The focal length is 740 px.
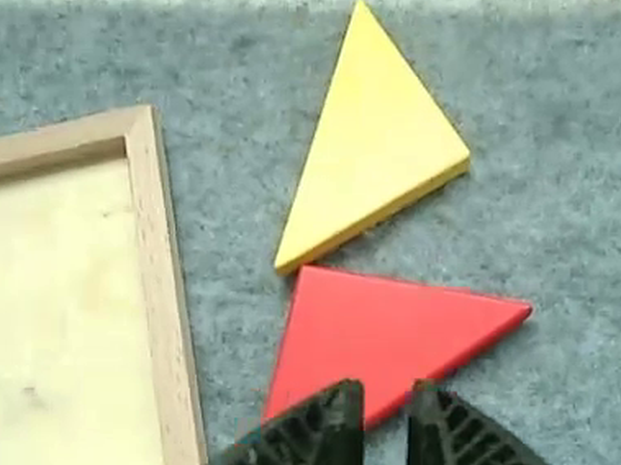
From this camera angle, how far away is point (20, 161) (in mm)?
234

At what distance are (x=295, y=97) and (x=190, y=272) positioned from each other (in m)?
0.063

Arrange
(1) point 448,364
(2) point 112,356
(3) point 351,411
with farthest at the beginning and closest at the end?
(2) point 112,356
(1) point 448,364
(3) point 351,411

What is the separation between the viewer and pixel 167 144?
0.776 ft

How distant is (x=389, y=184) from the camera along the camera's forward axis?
213mm

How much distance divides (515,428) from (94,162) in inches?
5.73

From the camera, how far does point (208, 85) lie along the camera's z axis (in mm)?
240

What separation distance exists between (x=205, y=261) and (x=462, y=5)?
0.114m

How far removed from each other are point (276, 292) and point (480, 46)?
10.0 centimetres

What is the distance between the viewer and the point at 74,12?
256mm

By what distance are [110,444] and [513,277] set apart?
0.393 ft

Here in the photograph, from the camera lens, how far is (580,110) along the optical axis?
0.219 meters

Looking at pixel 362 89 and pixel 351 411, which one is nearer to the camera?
pixel 351 411

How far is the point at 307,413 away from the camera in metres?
0.112

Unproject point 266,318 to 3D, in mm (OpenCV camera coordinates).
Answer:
(-13, 25, 213)

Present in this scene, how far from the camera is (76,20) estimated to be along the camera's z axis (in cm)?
25.4

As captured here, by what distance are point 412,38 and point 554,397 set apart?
0.119 m

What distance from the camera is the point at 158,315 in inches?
8.34

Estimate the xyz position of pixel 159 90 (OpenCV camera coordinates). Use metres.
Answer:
(-0.047, -0.044, 0.242)

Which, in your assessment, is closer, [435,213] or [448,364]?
[448,364]

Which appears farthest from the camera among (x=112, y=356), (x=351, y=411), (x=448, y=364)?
(x=112, y=356)

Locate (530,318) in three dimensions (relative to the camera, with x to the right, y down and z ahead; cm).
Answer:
(6.1, 2.4, 20.0)
